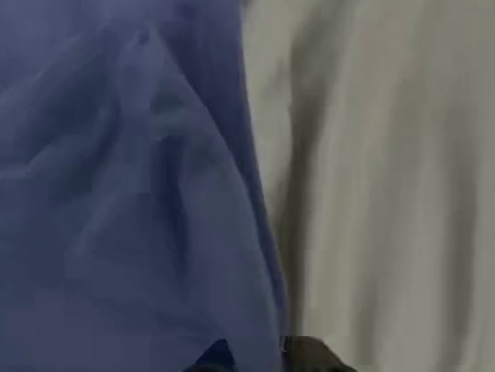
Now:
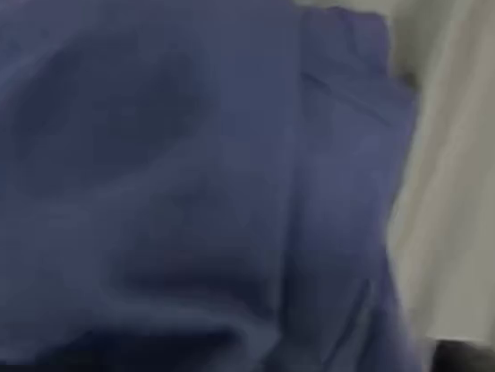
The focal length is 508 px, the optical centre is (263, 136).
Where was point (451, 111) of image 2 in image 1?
[364, 137]
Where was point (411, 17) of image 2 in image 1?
[308, 48]
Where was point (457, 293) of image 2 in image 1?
[395, 319]
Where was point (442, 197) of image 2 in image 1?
[365, 226]
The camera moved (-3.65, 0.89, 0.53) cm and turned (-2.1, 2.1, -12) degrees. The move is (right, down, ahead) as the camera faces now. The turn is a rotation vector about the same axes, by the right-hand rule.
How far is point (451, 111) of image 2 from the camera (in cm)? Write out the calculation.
Match in image 1: (364, 137)
Lens distortion: too large to triangulate
Depth by eye ≈ 16.7 cm
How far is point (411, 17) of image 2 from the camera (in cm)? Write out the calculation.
Match in image 1: (308, 48)
Lens distortion: too large to triangulate
Depth by eye ≈ 18.3 cm
